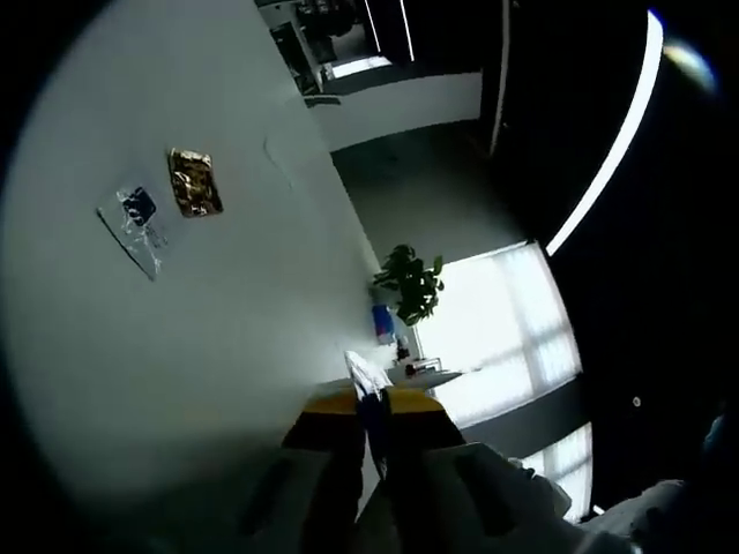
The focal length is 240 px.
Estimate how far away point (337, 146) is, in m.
2.792
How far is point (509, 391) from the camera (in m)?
2.118
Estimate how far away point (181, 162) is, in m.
0.144
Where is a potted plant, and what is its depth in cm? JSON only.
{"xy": [407, 285], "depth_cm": 107.9}
